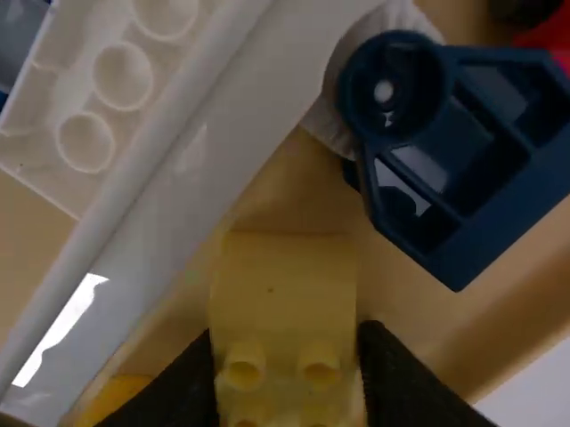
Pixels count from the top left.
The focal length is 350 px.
| the spot at x=417, y=341/the spot at x=311, y=354 farther from lens | the spot at x=417, y=341 |
| camera depth of the yellow block near x=282, y=289 | 0.075 m |
| distance the spot at x=365, y=380 to the yellow block near x=282, y=289 | 0.036 m |
| the spot at x=536, y=38 depth (from camera) | 0.058 m |
| the spot at x=365, y=380 distance from viewpoint | 0.088 m |
